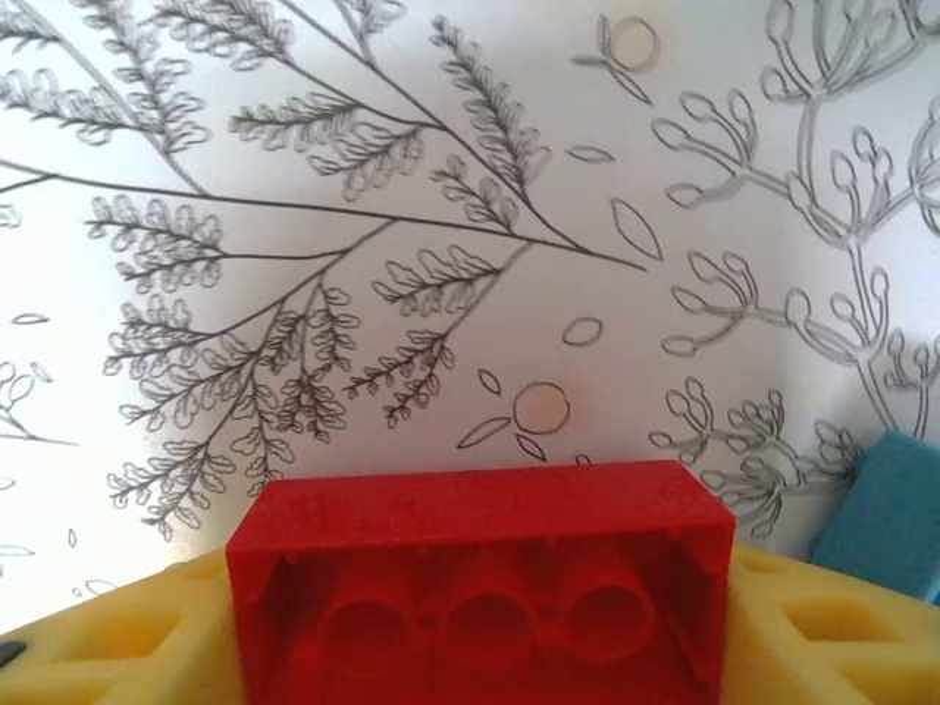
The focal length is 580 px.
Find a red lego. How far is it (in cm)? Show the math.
Location: (533, 586)
Edge pixels: (231, 583), (726, 583)
Size in pixels = 726 - 231 = 495 px
Physical size ≈ 6.5 cm
Depth = focal length * physical size / size in pixels = 580 * 6.5 / 495 = 7.6 cm
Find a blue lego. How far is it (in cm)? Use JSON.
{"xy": [879, 539], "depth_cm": 8.5}
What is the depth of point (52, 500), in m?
0.090
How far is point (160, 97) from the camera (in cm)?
7.8
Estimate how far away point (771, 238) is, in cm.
8.8
